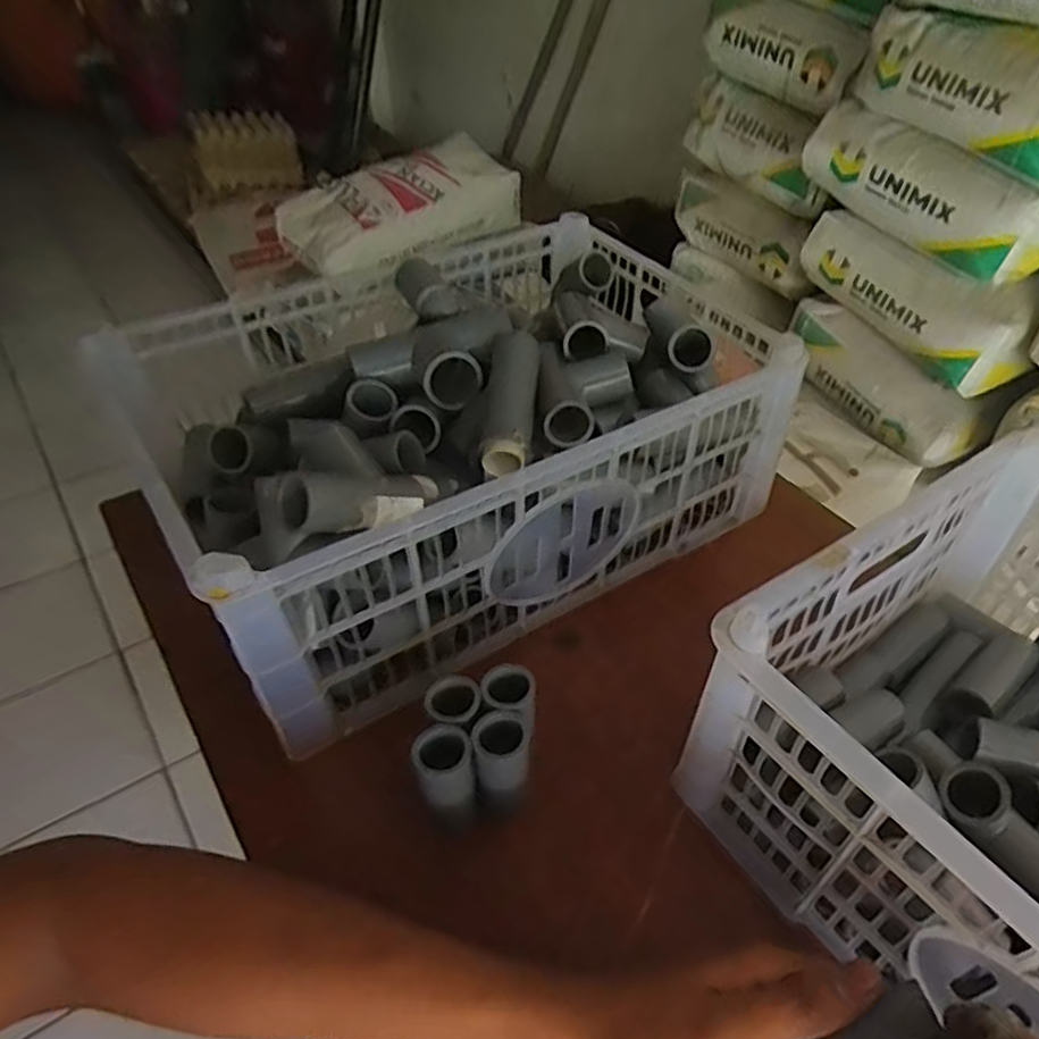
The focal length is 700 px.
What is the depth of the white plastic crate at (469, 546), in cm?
50.9
